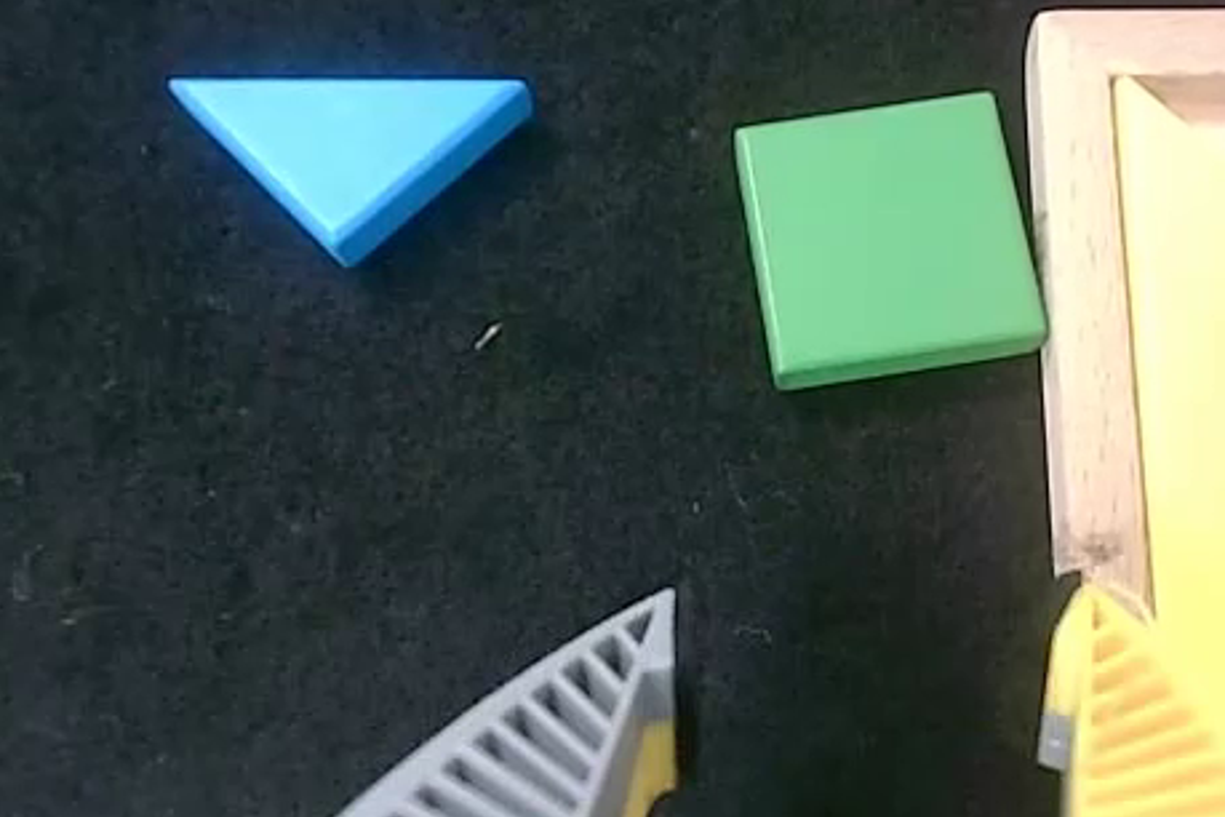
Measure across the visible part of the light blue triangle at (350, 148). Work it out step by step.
Physical size ~ 2.5 cm
Opposite edges: (350, 78), (350, 265)
Apparent size = 265 - 78 = 187 px
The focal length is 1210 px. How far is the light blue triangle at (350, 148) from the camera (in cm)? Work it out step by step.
Distance = focal length * physical size / apparent size = 1210 * 2.5 / 187 = 16.2 cm
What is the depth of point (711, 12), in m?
0.173
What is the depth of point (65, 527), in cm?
15.5
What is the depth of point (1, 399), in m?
0.159
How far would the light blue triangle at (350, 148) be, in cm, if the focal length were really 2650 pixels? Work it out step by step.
Distance = focal length * physical size / apparent size = 2650 * 2.5 / 187 = 35.4 cm
